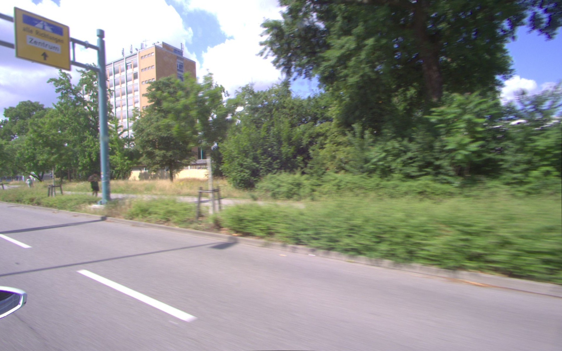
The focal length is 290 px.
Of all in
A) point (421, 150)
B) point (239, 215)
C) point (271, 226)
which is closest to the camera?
point (271, 226)

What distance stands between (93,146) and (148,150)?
1181 centimetres

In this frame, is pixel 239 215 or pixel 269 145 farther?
pixel 269 145

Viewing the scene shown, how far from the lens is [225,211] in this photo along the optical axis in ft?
25.5

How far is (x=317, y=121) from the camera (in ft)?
91.4

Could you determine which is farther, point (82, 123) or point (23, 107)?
point (23, 107)

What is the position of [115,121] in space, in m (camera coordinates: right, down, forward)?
(-19.44, -6.70, 33.59)

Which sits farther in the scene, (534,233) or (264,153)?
(264,153)

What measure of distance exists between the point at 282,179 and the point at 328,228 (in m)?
9.52

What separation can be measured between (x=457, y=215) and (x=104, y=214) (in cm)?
1216

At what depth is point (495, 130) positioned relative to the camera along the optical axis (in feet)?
33.2

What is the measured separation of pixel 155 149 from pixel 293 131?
45.1 feet

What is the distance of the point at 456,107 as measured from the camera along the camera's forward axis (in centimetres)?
970

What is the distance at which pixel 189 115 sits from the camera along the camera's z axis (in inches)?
345

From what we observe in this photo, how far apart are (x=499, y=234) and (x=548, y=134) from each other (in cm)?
685

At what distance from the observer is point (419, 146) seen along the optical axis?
1048 centimetres

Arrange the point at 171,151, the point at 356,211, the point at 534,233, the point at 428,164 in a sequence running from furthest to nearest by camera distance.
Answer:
1. the point at 171,151
2. the point at 428,164
3. the point at 356,211
4. the point at 534,233

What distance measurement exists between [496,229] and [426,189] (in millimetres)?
6221

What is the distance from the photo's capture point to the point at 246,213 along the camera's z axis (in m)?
7.12

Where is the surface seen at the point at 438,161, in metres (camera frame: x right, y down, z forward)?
(5.68, -0.66, 10.41)

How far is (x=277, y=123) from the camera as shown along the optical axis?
2304 centimetres

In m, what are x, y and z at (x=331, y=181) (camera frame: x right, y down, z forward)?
(2.28, 0.02, 12.97)

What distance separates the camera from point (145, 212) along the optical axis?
1063 cm
